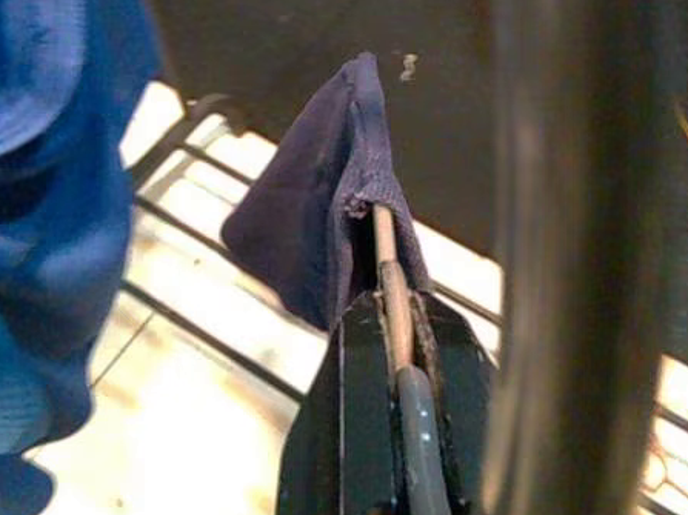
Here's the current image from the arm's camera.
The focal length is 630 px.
Is the surface at (394,334) located more distant from the camera compared to the surface at (376,105)?
Options: No | Yes
=> No
What distance separates the surface at (364,186) from the surface at (197,146)?
Options: 0.33 m | 0.54 m | 1.43 m | 0.88 m
=> 0.88 m
Assess if the surface at (197,146) is at a larger distance from the camera than the surface at (364,186).
Options: Yes | No
=> Yes
Can you tell how far the surface at (254,318) is from the camera?
Options: 0.86 m | 1.75 m | 7.31 m | 3.58 m
=> 0.86 m
So how far away from us is the surface at (456,465) in this picture?
Options: 0.02 m | 0.07 m | 0.13 m | 0.03 m
=> 0.07 m
How far is the surface at (188,326) located from the surface at (394,334)?
Options: 1.07 m | 0.70 m
=> 0.70 m
Please report the distance between the lens and the surface at (188,326).
Options: 0.52 m | 0.36 m | 1.10 m | 0.76 m
=> 0.76 m
